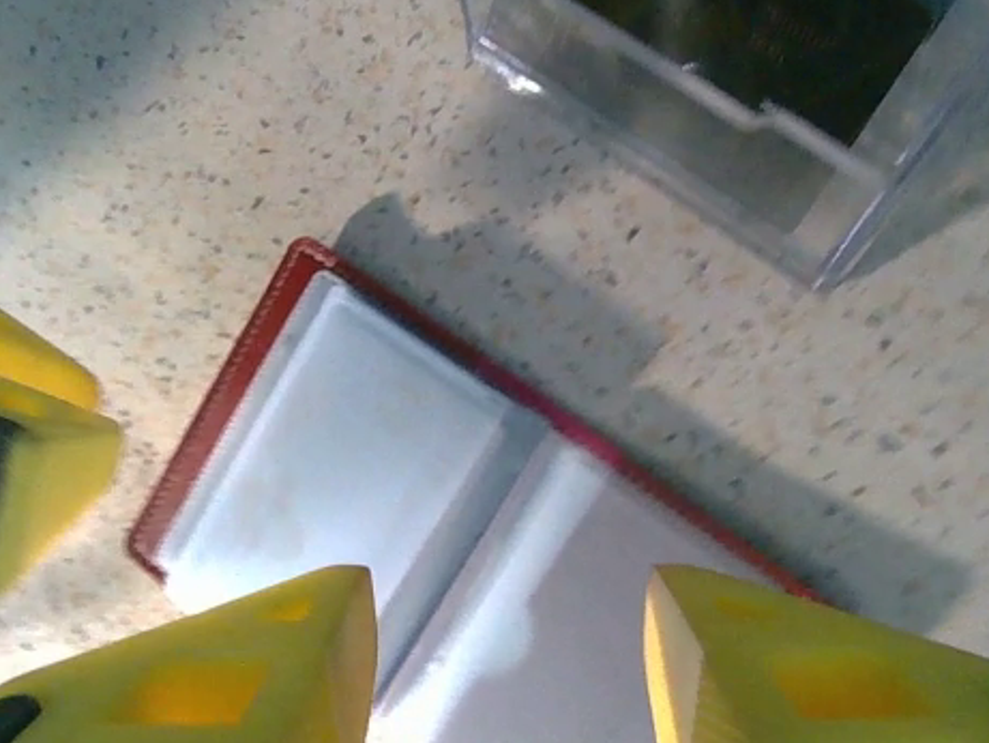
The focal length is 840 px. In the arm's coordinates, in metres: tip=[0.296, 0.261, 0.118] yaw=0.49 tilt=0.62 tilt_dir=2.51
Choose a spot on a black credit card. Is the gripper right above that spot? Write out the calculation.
Black credit card: at (743, 3)
Where the gripper would land: (641, 490)
Gap right in the image ≈ 0.026 m
Gap up in the image ≈ 0.094 m
Image right, in the arm's axes = (cos(yaw), sin(yaw)) = (cos(0.49), sin(0.49)) = (0.882, 0.471)
Image up, in the arm's axes = (-sin(yaw), cos(yaw)) = (-0.471, 0.882)
Move = gap right × image right + gap up × image up = 0.026 × (0.882, 0.471) + 0.094 × (-0.471, 0.882) = (-0.021, 0.095) m
New position = tip + move = (0.296, 0.261) + (-0.021, 0.095) = (0.275, 0.356) m
Length of the move = √((-0.021)² + 0.095²) = 0.097 m
Lined up (within 0.02 m)? 0.097 ≥ 0.02, so no
